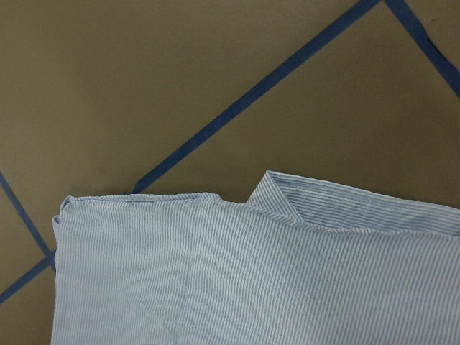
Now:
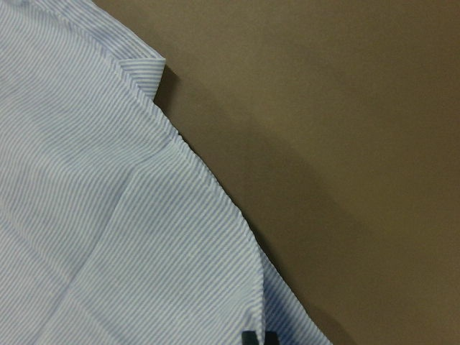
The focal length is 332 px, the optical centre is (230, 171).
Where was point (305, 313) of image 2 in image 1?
out of view
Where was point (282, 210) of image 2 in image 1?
out of view
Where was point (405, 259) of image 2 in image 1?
out of view
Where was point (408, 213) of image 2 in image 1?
out of view
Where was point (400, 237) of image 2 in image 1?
out of view
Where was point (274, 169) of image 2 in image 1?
out of view
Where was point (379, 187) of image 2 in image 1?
out of view
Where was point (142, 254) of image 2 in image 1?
out of view
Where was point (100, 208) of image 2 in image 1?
out of view
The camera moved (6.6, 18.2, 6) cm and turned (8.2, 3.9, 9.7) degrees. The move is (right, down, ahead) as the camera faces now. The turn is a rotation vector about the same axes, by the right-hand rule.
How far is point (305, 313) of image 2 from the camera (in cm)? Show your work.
Same point in image 1: out of view, so can't triangulate
Estimated depth ≈ 17.5 cm
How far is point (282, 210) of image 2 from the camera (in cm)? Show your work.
Same point in image 1: out of view, so can't triangulate
Estimated depth ≈ 18.9 cm
